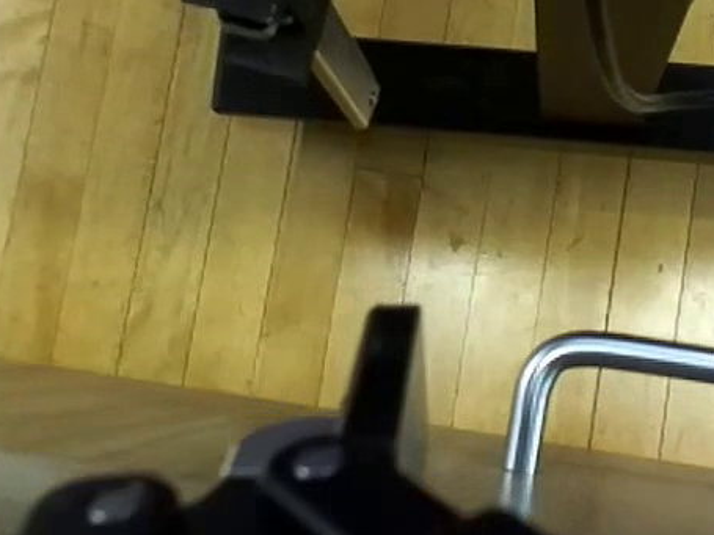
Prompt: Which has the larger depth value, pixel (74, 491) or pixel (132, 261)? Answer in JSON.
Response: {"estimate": "pixel (132, 261)"}

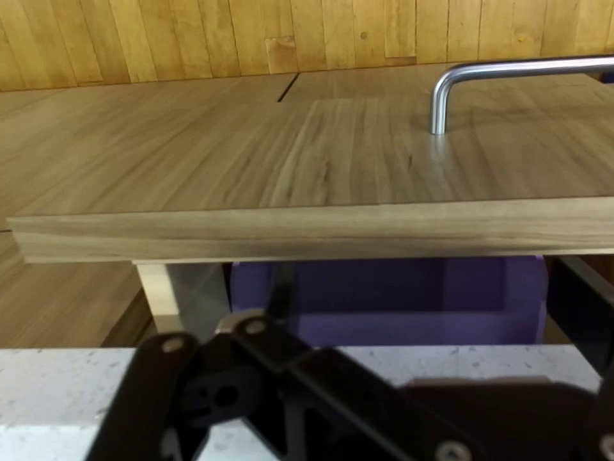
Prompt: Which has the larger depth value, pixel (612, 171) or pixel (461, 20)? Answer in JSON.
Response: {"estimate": "pixel (461, 20)"}

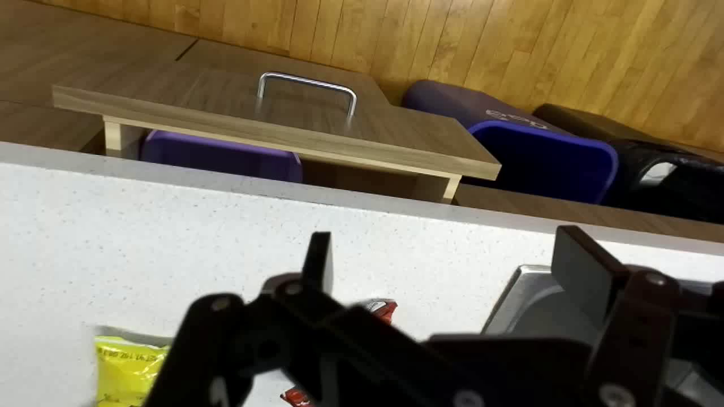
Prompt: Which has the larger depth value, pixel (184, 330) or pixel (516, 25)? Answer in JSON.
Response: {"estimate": "pixel (516, 25)"}

